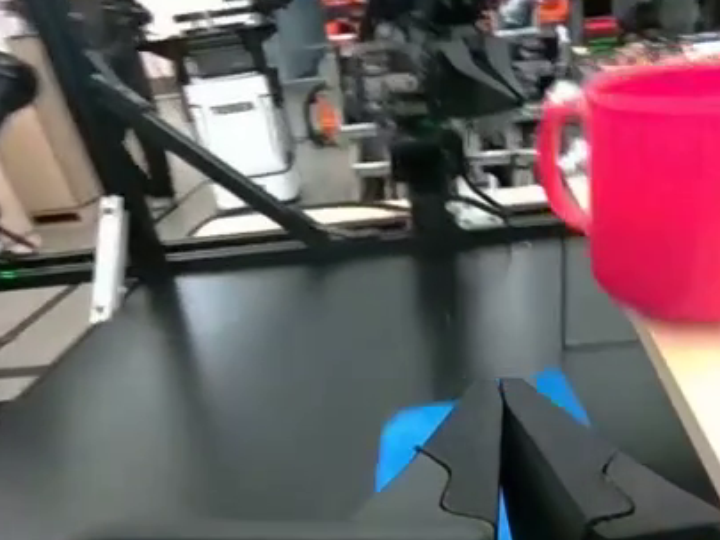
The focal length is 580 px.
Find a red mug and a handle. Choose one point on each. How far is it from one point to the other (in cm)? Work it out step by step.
Red mug: at (704, 132), depth ≈ 18.6 cm
Handle: at (562, 111), depth ≈ 27.4 cm
Difference across the image ≈ 4.6 cm
Depth difference = 27.4 - 18.6 = 8.8 cm
Distance = √(difference across the image² + depth difference²) = √(4.6² + 8.8²) = 9.9 cm
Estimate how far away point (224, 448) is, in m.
0.424
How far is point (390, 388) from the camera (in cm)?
46.4
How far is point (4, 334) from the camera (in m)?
2.605
